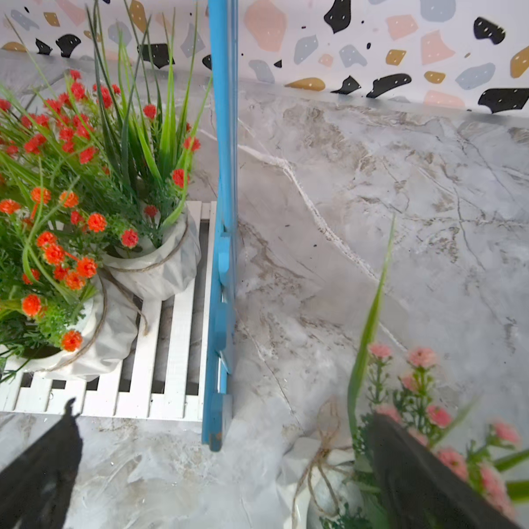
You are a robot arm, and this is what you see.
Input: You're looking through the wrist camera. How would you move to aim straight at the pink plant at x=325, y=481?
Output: right by 0.063 meters; down by 0.114 meters
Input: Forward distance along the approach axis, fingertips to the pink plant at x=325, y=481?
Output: ~0.049 meters
